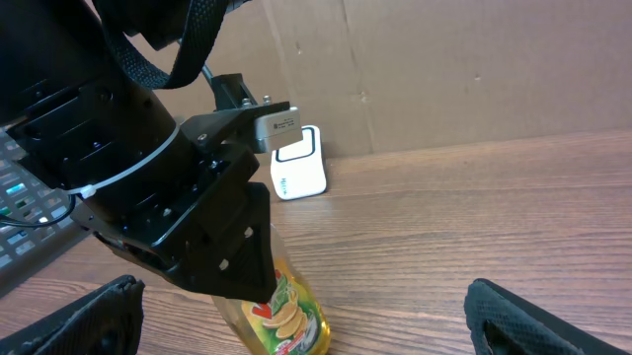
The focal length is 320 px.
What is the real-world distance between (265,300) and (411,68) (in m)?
0.47

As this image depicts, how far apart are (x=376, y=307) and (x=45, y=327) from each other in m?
0.29

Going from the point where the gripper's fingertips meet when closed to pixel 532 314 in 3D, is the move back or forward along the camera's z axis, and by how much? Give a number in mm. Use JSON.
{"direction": "back", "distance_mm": 24}

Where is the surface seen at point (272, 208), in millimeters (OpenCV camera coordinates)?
(-70, 55, 545)

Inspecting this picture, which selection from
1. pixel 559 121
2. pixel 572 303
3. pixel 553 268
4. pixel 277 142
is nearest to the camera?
pixel 277 142

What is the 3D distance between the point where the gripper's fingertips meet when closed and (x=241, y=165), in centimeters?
7.9

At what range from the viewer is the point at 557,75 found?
0.48 m

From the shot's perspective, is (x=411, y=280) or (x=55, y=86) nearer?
(x=55, y=86)

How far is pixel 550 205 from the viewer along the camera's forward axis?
0.37 metres

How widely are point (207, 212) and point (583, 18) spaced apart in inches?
22.16

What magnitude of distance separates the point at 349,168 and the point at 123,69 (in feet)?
1.65

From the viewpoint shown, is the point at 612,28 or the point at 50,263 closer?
the point at 612,28

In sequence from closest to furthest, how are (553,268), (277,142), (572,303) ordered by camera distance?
(277,142)
(572,303)
(553,268)

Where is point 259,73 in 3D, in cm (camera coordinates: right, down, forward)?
(-10.9, -20.7, 64.5)

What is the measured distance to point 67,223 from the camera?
60.4 centimetres

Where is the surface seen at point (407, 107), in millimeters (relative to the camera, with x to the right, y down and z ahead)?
(170, -123, 578)

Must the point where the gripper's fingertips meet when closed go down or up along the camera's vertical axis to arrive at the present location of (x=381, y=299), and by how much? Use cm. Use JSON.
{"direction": "down", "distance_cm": 8.8}

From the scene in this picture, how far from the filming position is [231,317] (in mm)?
209

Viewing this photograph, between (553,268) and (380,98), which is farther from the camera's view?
(380,98)

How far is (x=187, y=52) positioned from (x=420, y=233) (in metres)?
0.34

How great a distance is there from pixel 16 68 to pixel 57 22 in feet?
0.07

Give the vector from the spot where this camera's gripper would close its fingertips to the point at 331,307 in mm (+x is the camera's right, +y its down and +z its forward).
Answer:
(19, 99, 231)

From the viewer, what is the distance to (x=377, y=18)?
1.715 ft

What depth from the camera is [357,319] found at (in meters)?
0.30

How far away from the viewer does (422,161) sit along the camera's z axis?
1.827ft

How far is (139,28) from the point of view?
0.12 meters

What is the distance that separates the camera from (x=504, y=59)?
491 millimetres
